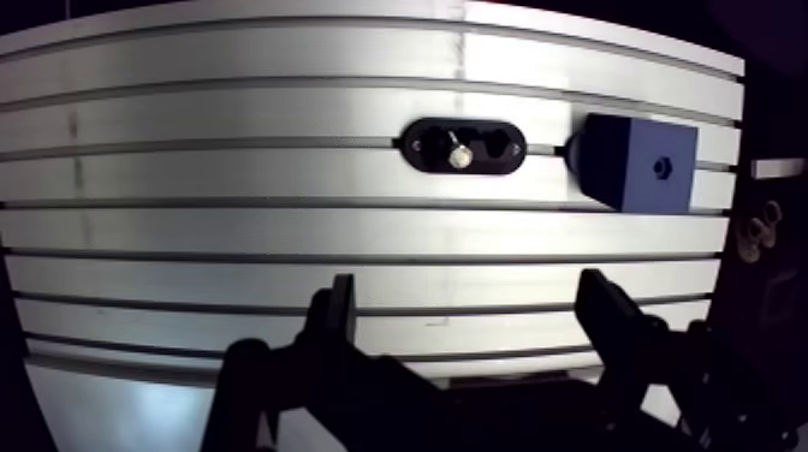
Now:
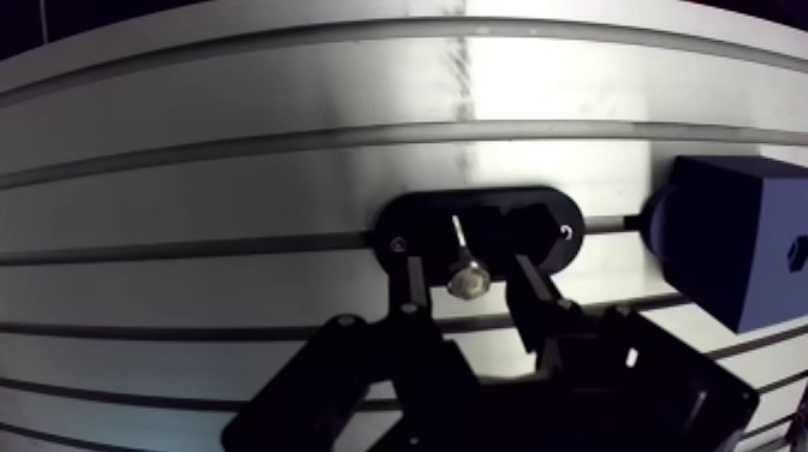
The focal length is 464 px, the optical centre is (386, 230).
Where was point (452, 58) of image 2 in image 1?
[455, 44]
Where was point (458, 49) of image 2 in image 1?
[459, 39]
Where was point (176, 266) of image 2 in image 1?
[270, 152]
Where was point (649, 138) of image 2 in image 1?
[571, 101]
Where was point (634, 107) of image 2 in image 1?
[562, 82]
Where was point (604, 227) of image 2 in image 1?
[540, 153]
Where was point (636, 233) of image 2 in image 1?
[561, 159]
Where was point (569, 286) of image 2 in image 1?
[517, 187]
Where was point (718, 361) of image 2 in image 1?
[627, 264]
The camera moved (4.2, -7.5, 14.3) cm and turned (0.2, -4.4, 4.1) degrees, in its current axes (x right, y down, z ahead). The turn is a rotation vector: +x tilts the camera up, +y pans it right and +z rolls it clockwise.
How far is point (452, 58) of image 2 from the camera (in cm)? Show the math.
In image 1: (455, 44)
Lens distortion: too large to triangulate
Depth by eye ≈ 20.1 cm
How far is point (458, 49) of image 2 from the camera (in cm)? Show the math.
In image 1: (459, 39)
Lens distortion: too large to triangulate
Depth by eye ≈ 19.9 cm
